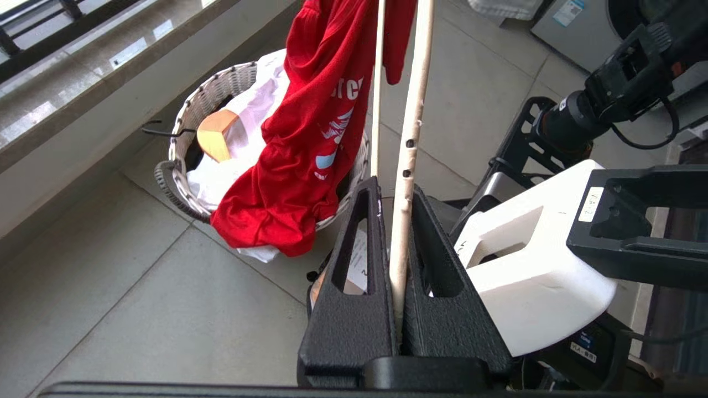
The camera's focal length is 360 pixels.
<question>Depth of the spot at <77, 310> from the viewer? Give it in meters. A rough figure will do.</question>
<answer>approx. 0.82 meters</answer>
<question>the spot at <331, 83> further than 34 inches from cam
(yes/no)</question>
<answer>no</answer>
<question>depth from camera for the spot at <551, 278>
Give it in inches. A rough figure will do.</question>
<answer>approx. 12 inches</answer>
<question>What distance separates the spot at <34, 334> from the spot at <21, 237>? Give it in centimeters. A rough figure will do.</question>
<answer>approx. 22 centimeters</answer>
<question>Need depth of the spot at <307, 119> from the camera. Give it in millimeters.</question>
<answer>approx. 536 millimeters</answer>
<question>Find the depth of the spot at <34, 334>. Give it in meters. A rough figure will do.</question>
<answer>approx. 0.78 meters</answer>
